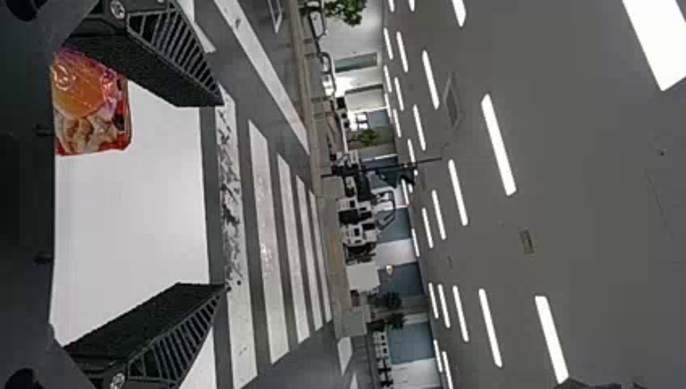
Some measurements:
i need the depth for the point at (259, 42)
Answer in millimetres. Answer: 4418 millimetres
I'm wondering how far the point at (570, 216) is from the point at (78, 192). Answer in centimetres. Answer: 340.7 centimetres
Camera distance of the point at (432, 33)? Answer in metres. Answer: 6.487 metres
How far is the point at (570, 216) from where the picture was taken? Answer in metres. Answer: 2.981 metres
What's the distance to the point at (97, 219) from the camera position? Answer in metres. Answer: 0.393 metres
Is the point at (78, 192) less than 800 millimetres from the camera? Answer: yes
